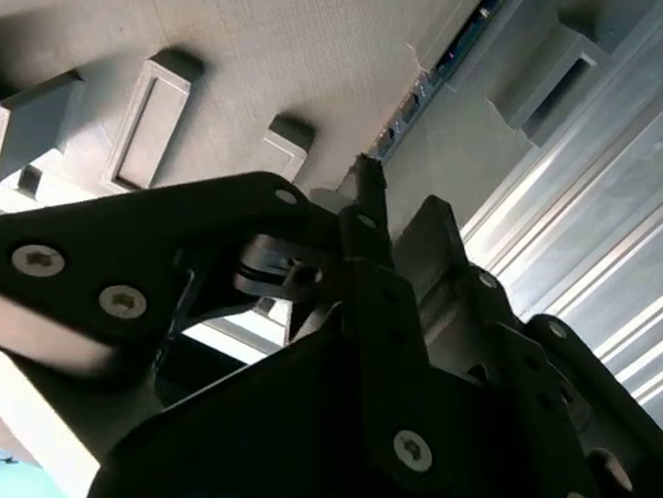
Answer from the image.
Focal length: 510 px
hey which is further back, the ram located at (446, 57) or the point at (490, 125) That's the point at (490, 125).
